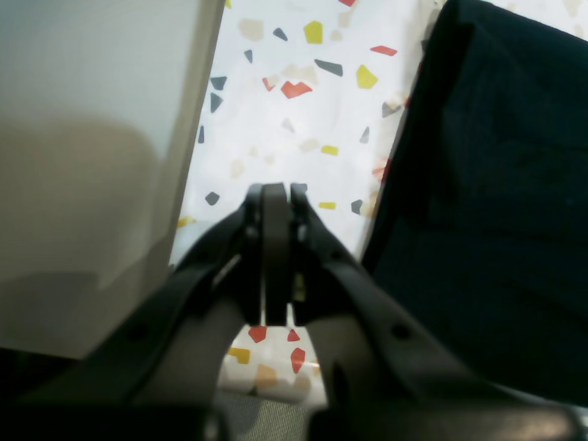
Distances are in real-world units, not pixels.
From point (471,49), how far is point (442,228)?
9.7 centimetres.
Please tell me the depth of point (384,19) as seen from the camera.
18.9 centimetres.
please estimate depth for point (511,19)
19.1 centimetres.
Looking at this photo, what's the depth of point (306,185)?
18.5 centimetres.
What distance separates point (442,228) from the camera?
18.9 centimetres.
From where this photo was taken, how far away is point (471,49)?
18.4 centimetres.
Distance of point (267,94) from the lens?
17.9 centimetres.
